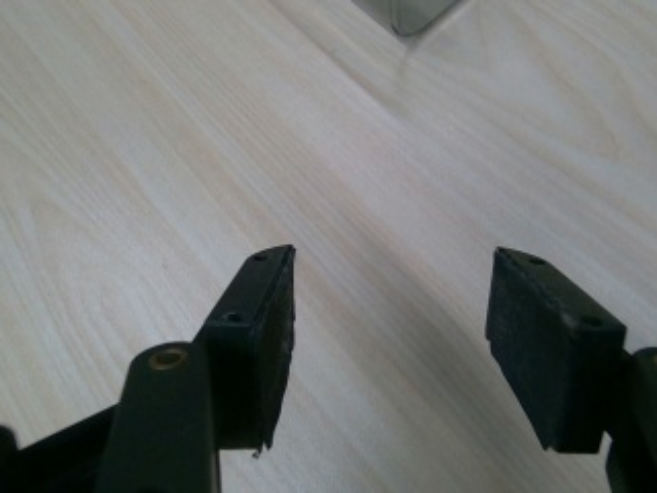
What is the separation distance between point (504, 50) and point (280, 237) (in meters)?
0.110

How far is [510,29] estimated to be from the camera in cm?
16.7

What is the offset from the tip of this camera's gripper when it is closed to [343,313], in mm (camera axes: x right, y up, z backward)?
(-8, -16, -41)

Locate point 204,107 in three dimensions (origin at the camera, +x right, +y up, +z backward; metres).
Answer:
(-0.050, 0.056, -0.183)

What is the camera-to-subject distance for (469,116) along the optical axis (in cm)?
16.0

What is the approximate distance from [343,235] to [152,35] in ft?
0.412

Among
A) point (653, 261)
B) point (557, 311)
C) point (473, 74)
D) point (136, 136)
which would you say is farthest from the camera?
point (136, 136)

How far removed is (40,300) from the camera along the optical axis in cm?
17.5

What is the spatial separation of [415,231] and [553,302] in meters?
0.083

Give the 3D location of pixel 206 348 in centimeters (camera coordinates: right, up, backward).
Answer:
(-1.9, -1.6, -7.2)

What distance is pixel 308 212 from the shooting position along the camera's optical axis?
0.539ft

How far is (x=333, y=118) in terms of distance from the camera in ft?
0.560

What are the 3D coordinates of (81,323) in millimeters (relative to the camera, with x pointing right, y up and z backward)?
(-92, -29, -170)

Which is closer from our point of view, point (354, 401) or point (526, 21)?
point (354, 401)

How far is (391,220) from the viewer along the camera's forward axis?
15.8cm

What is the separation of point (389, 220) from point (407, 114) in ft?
0.137

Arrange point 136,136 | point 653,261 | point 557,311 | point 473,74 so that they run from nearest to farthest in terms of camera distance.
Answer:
1. point 557,311
2. point 653,261
3. point 473,74
4. point 136,136

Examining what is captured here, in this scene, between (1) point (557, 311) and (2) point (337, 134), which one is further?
(2) point (337, 134)

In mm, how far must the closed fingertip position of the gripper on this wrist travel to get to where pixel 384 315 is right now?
42

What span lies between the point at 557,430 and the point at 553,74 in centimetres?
13.6

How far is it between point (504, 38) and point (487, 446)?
0.478 ft

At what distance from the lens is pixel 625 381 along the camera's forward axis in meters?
0.066

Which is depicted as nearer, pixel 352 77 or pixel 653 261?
pixel 653 261

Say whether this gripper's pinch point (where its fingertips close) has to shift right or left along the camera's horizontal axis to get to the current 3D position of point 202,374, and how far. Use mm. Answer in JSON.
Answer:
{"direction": "left", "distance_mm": 32}

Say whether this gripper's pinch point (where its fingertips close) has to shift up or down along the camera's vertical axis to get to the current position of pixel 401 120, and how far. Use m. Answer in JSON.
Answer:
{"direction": "up", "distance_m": 0.053}

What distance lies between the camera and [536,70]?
0.161 meters

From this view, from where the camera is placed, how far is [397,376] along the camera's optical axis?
0.476 feet
